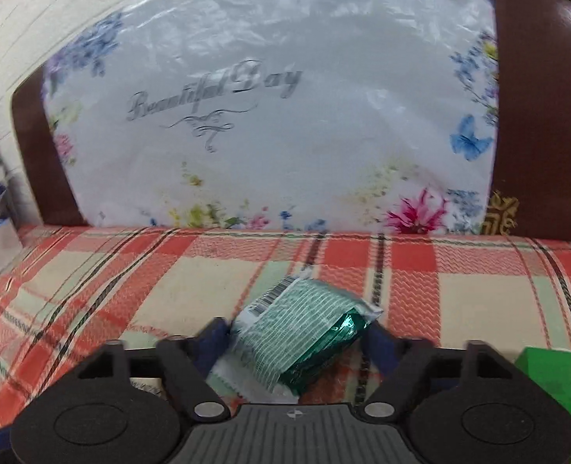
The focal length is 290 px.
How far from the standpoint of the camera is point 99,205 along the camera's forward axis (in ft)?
1.019

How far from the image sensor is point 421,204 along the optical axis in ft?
0.710

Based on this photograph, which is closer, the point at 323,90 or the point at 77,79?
the point at 323,90

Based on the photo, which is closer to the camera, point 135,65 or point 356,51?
point 356,51

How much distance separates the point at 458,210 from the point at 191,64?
0.248 m

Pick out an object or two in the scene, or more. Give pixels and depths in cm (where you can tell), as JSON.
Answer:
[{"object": "small green foil packet", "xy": [301, 335], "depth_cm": 11.1}, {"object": "green box", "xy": [563, 394]}]

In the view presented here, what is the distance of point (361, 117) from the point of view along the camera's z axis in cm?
19.4

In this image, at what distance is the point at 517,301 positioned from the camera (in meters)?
0.137

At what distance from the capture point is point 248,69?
0.194 m

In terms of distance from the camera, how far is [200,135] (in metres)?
0.231

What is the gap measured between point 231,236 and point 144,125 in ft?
0.444

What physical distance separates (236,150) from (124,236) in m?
0.157

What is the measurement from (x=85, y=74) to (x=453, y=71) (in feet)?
1.103

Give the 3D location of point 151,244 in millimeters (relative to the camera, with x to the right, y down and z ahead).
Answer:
(-126, 10, 252)

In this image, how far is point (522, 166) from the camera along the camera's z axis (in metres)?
0.172

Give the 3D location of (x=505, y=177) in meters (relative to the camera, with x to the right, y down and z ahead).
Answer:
(0.176, -0.048, 0.182)

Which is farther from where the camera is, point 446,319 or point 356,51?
point 356,51

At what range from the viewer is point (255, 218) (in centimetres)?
26.4
